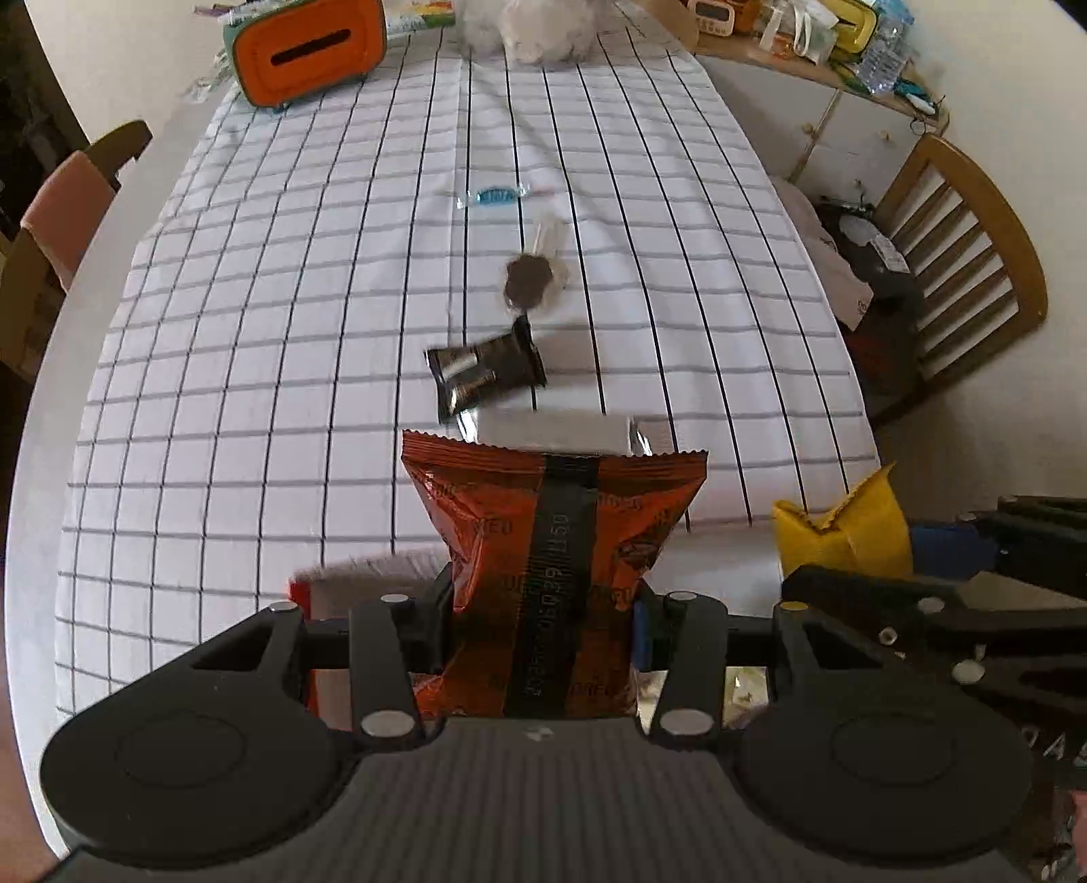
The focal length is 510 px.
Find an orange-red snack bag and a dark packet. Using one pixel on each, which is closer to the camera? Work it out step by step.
Orange-red snack bag: pixel (552, 541), depth ≈ 11.5 cm
Dark packet: pixel (481, 372), depth ≈ 32.9 cm
Depths: 11.5 < 32.9
Closer to the camera: orange-red snack bag
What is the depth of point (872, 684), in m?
0.059
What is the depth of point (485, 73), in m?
0.516
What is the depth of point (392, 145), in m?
0.451
